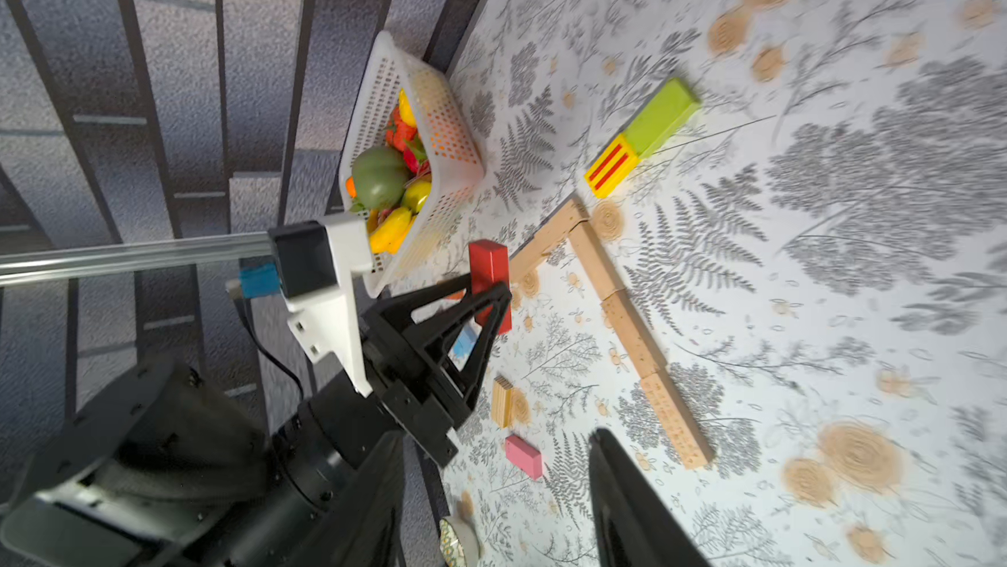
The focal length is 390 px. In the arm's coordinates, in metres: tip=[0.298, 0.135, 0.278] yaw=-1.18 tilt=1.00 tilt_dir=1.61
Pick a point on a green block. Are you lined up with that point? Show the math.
Green block: pixel (672, 106)
Going straight down, the gripper lands at: (849, 279)
Gap right in the image ~ -0.116 m
Gap up in the image ~ 0.109 m
Image right, in the arm's axes = (cos(yaw), sin(yaw)) = (cos(-1.18), sin(-1.18)) = (0.381, -0.925)
Image up, in the arm's axes = (-sin(yaw), cos(yaw)) = (0.925, 0.381)
Move = gap right * image right + gap up * image up = -0.116 * (0.381, -0.925) + 0.109 * (0.925, 0.381) = (0.057, 0.149) m
New position = tip + move = (0.298, 0.135) + (0.057, 0.149) = (0.355, 0.284) m
Distance to move = sqrt(0.057**2 + 0.149**2) = 0.160 m
Lined up (within 0.02 m)? 0.160 >= 0.02, so no
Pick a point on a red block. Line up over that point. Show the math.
Red block: pixel (488, 256)
Going straight down, the gripper lands at: (849, 279)
Gap right in the image ~ -0.149 m
Gap up in the image ~ 0.006 m
Image right, in the arm's axes = (cos(yaw), sin(yaw)) = (cos(-1.18), sin(-1.18)) = (0.381, -0.925)
Image up, in the arm's axes = (-sin(yaw), cos(yaw)) = (0.925, 0.381)
Move = gap right * image right + gap up * image up = -0.149 * (0.381, -0.925) + 0.006 * (0.925, 0.381) = (-0.051, 0.140) m
New position = tip + move = (0.298, 0.135) + (-0.051, 0.140) = (0.247, 0.275) m
Distance to move = sqrt((-0.051)**2 + 0.140**2) = 0.149 m
Lined up before moving (within 0.02 m)? 0.149 >= 0.02, so no
